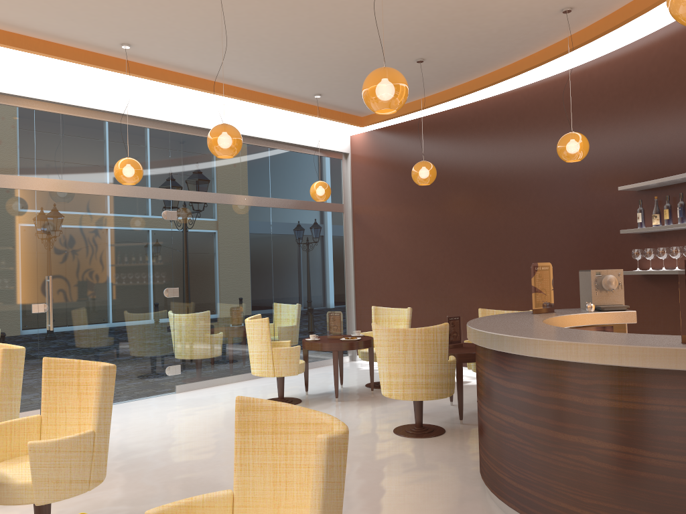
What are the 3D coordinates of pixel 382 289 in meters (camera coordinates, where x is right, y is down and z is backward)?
(0.64, 0.52, -9.53)

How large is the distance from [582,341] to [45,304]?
575 centimetres

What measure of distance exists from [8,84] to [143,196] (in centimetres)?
187

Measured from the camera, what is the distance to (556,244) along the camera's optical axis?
23.6 ft

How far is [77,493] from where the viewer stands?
10.3 feet

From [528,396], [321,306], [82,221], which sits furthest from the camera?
[321,306]

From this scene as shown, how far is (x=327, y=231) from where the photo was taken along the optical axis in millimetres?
9682

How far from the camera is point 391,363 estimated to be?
17.2 ft

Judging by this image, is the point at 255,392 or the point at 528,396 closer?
the point at 528,396

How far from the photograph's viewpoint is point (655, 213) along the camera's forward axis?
228 inches

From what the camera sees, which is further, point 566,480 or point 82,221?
point 82,221

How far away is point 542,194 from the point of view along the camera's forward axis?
7367 millimetres

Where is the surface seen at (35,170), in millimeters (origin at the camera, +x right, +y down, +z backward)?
(-3389, -957, -6555)

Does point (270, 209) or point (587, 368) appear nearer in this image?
point (587, 368)

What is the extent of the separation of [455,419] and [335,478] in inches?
173

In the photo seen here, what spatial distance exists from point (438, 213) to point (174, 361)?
423cm

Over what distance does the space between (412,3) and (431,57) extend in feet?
4.97

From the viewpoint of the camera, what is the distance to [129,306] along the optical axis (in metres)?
7.25

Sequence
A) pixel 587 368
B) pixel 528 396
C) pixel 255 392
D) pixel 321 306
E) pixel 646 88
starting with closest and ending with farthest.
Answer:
pixel 587 368
pixel 528 396
pixel 646 88
pixel 255 392
pixel 321 306

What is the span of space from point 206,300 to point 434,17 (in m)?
4.58

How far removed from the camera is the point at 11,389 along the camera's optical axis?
4.37 meters

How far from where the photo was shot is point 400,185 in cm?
926

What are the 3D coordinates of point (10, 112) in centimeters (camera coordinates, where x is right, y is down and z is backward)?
(-358, -155, -639)
